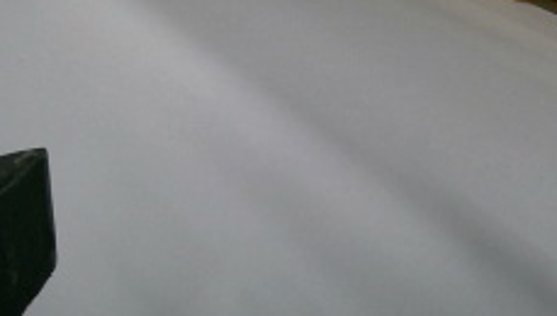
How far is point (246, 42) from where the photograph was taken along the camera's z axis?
0.215m

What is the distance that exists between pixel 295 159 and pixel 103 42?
10.1 centimetres

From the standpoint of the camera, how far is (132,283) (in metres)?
0.154

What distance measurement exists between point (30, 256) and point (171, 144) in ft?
0.350

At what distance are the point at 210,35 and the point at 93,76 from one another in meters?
0.050

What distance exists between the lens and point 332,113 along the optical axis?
0.192 m

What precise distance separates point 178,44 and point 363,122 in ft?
0.274

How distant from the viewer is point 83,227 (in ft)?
0.543

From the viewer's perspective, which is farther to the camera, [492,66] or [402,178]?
[492,66]

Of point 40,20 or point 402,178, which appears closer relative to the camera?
point 402,178

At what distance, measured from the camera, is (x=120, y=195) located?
172 mm

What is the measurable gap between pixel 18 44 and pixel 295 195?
0.456 feet

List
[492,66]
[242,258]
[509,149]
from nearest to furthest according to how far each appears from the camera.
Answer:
1. [242,258]
2. [509,149]
3. [492,66]

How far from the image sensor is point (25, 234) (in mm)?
78

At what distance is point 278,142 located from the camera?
18.4 cm

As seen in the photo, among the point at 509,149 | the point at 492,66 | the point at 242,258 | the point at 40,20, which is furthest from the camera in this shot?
the point at 40,20

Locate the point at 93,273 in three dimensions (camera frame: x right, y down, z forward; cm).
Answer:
(-5.5, 3.4, 15.6)

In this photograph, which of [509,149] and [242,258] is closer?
[242,258]

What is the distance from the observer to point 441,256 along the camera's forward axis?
15.8cm

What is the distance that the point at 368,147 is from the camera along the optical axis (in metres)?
0.183

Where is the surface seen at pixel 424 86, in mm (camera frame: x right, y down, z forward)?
(55, -27, 200)

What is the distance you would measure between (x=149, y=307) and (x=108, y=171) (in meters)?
0.052

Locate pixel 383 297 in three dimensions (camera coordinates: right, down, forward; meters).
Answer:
(0.029, 0.039, 0.151)
